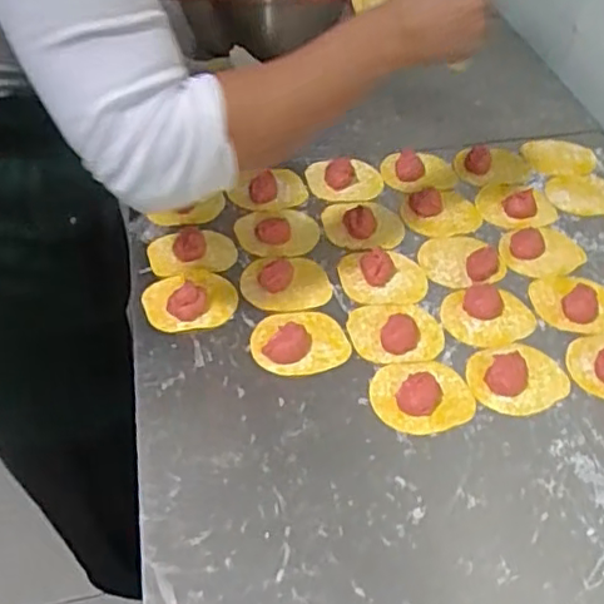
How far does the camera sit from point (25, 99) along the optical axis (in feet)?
1.966

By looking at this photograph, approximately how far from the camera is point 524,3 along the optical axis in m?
1.022

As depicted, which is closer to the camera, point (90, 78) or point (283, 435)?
point (90, 78)

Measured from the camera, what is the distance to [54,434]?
0.931 m

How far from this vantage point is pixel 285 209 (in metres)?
0.780

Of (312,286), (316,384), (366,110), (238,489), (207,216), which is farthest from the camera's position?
(366,110)

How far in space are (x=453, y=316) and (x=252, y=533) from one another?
27.6cm

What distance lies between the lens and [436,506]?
0.549 metres

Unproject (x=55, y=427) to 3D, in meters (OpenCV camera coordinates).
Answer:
(-0.309, 0.158, 0.917)

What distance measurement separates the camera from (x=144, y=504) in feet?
1.822

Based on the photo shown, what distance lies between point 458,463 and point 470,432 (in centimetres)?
3.2

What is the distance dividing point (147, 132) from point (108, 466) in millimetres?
630

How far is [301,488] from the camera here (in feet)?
1.838

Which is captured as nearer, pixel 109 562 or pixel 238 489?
pixel 238 489

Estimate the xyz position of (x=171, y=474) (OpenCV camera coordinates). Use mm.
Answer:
(-103, 136, 572)

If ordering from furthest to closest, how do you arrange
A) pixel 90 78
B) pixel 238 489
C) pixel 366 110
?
pixel 366 110 → pixel 238 489 → pixel 90 78

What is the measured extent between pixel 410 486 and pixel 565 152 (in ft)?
1.636

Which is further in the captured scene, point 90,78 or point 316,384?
point 316,384

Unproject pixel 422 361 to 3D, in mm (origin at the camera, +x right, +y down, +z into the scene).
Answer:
(110, 54, 640)

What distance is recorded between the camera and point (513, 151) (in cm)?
85.3

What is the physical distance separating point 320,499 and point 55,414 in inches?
18.29

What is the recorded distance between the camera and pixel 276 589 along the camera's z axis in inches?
19.97

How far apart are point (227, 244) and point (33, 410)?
1.128ft
